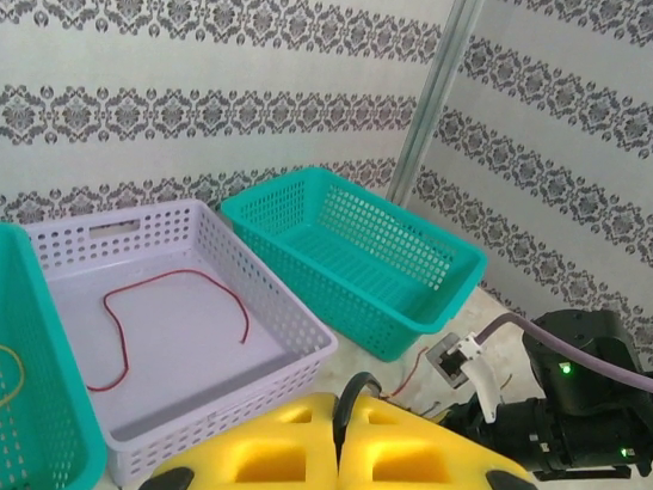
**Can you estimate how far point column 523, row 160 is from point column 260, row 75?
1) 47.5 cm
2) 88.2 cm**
1) 47.5 cm

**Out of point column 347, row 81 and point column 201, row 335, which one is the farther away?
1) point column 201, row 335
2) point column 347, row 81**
2) point column 347, row 81

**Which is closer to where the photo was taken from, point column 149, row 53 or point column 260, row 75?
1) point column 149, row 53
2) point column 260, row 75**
1) point column 149, row 53

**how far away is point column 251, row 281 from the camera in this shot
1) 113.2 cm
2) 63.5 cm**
2) 63.5 cm

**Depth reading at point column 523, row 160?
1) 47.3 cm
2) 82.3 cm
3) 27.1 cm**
2) 82.3 cm

